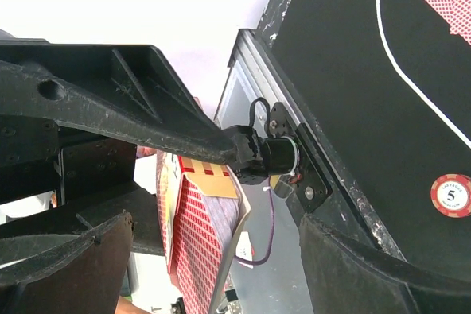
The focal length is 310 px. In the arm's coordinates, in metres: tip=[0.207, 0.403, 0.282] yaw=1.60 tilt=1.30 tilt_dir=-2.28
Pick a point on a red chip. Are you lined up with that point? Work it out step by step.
Red chip: at (450, 195)
Where the gripper would land if lowered vertically: (214, 219)
Offset right in the image ≈ -0.047 m (as if seen from straight overhead; perspective puts the point's pixel right of the landing spot)
Offset up in the image ≈ -0.016 m (as if seen from straight overhead; perspective puts the point's pixel above the landing spot)
Image right, in the arm's axes = (cos(yaw), sin(yaw)) = (cos(1.60), sin(1.60)) = (-0.029, 1.000)
Image up, in the arm's axes = (-sin(yaw), cos(yaw)) = (-1.000, -0.029)
Move = offset right × image right + offset up × image up = -0.047 × (-0.029, 1.000) + (-0.016) × (-1.000, -0.029) = (0.017, -0.047) m
Target = tip + move = (0.207, 0.403) + (0.017, -0.047) = (0.224, 0.356) m
Distance to move = √(0.017² + (-0.047)²) = 0.050 m
Lined up (within 0.02 m)? 0.050 ≥ 0.02, so no
